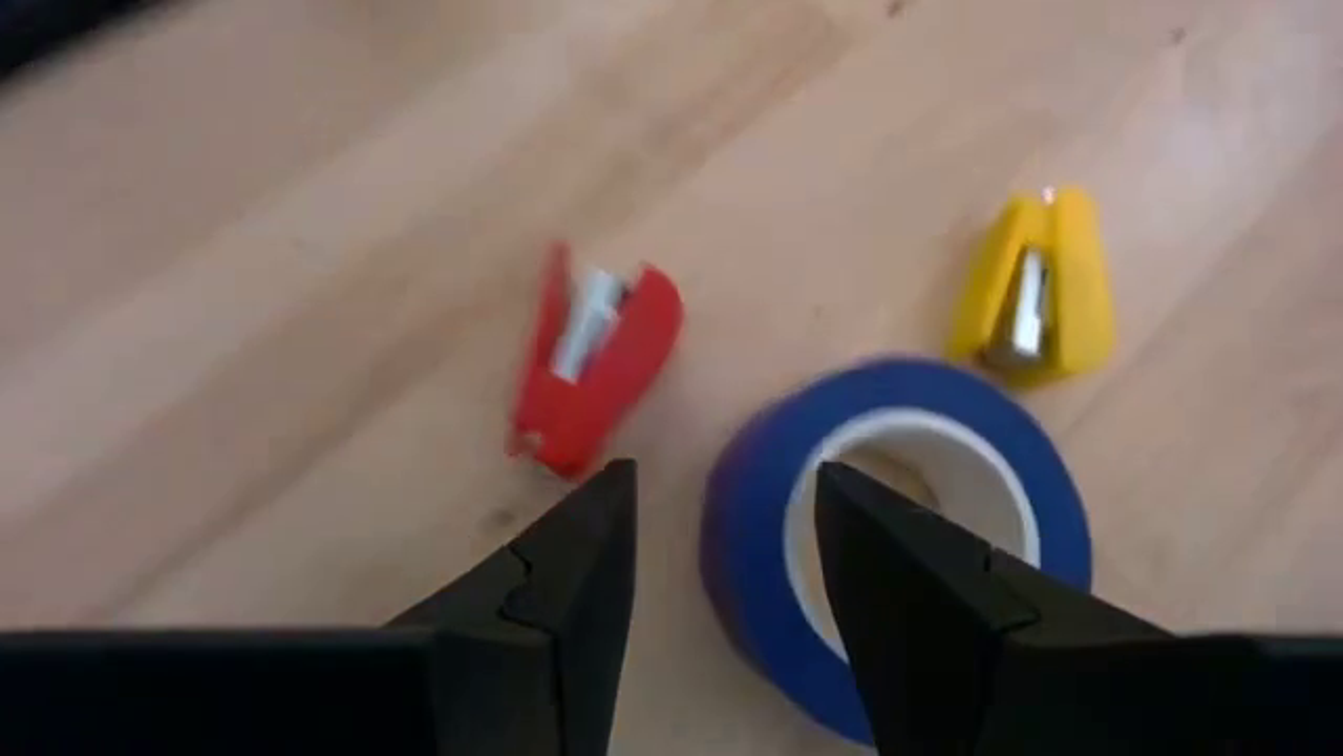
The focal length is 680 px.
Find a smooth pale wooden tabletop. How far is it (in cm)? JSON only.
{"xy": [250, 295], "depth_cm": 12.4}
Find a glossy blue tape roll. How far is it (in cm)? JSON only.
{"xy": [760, 521], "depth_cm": 10.6}
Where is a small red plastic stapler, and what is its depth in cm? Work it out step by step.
Pixel: (592, 362)
Endpoints: (567, 478), (618, 278)
Apparent span = √((618 − 567)² + (478 − 278)²) = 206 px
Actual span ≈ 3.5 cm
Depth = focal length × actual span ÷ apparent span = 680 × 3.5 ÷ 206 = 11.6 cm
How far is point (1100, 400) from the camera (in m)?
0.146
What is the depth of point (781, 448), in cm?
10.9
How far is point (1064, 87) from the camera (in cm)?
16.2
